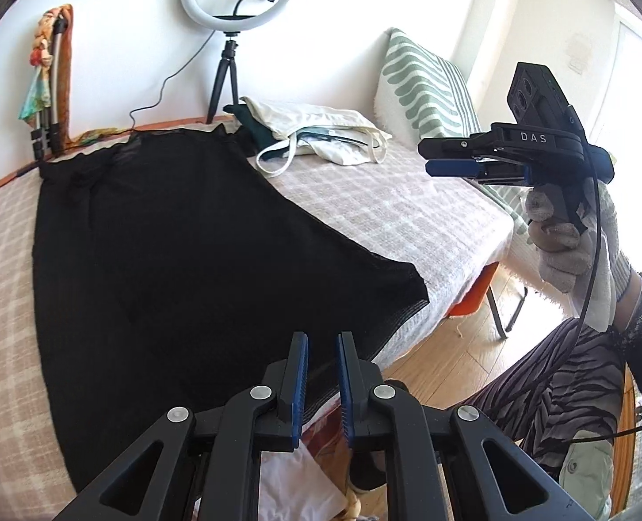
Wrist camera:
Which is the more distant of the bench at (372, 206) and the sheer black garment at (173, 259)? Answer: bench
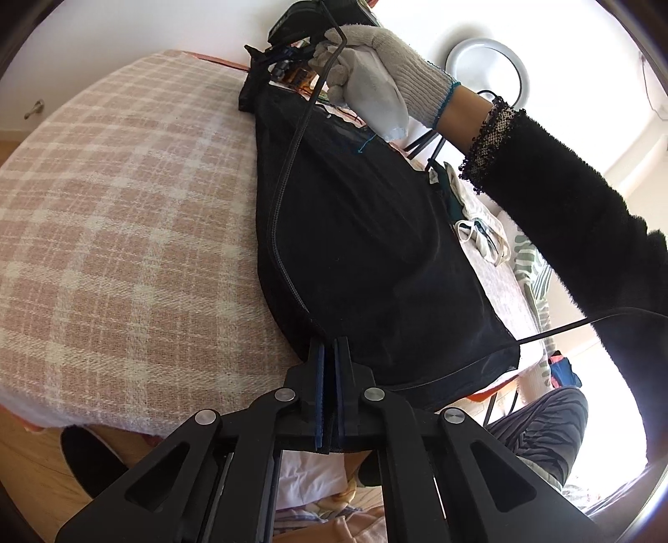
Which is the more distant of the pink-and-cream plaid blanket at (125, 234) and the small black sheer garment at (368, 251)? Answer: small black sheer garment
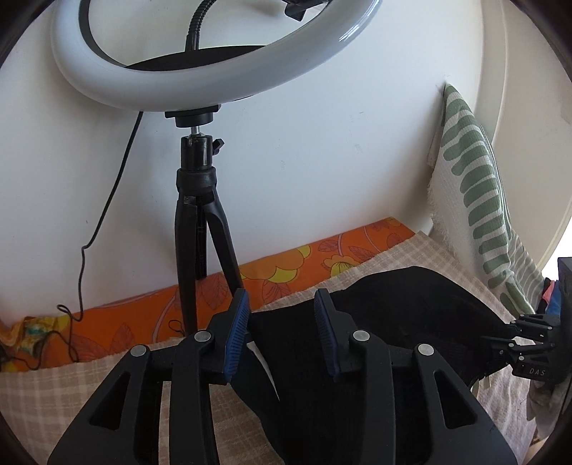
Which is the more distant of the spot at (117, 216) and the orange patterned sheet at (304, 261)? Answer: orange patterned sheet at (304, 261)
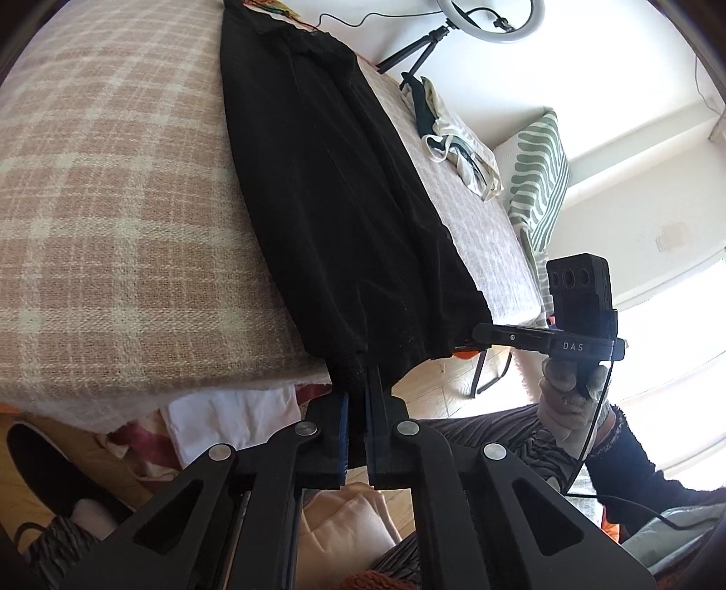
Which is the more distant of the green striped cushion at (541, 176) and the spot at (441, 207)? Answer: green striped cushion at (541, 176)
